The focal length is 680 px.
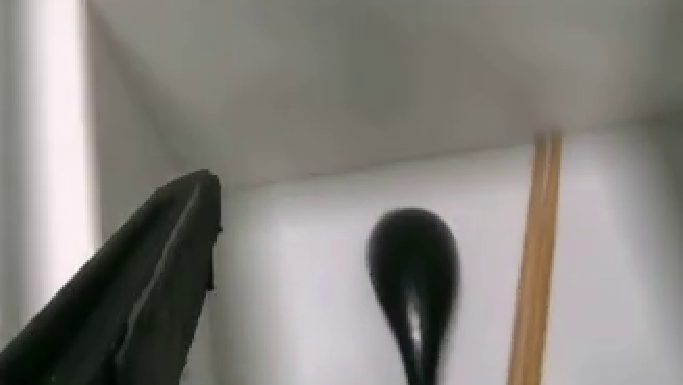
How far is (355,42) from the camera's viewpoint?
0.22 meters

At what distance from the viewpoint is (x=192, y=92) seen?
9.24 inches

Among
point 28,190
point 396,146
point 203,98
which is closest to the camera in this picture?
point 28,190

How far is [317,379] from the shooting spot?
286mm

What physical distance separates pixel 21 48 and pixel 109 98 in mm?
24

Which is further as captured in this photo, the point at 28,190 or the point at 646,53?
the point at 646,53

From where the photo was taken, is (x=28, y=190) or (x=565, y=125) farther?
(x=565, y=125)

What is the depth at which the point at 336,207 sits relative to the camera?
0.31 meters

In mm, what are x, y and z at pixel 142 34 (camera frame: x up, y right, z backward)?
(45, -56, -205)

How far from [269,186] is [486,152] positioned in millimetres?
102

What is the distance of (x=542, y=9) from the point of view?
0.728 ft

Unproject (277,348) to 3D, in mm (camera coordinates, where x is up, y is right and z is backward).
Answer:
(-66, -26, -293)

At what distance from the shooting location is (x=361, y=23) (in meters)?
0.21

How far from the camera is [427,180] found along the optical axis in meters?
0.31

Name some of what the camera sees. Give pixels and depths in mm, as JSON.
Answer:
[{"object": "black spoon", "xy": [415, 290], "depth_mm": 278}, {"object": "white drawer floor", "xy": [681, 383], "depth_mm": 274}]

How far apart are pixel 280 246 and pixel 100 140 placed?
131mm

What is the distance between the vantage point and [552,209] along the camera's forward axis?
30.7cm
